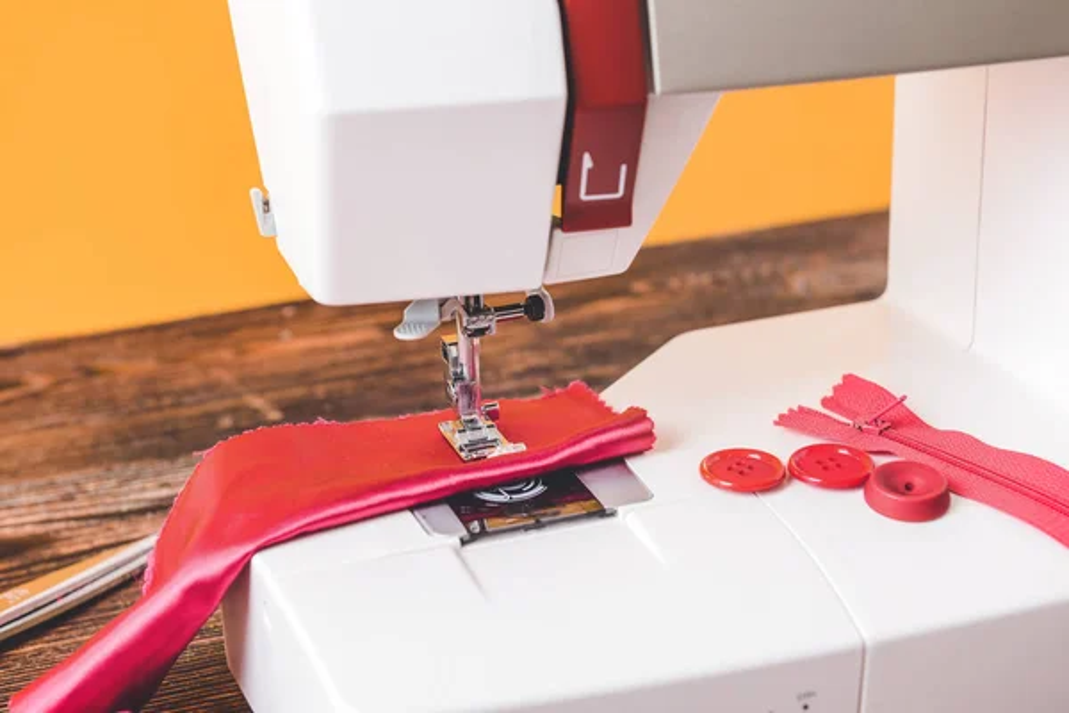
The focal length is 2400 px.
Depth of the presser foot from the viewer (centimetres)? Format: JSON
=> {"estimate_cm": 68.1}
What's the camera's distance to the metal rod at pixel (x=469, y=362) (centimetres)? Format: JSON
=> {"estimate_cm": 66.9}
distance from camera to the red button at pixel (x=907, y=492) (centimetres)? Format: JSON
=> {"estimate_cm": 66.2}
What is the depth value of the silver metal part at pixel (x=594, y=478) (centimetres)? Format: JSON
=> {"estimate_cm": 67.6}
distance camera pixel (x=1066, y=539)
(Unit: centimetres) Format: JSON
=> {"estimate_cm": 64.5}
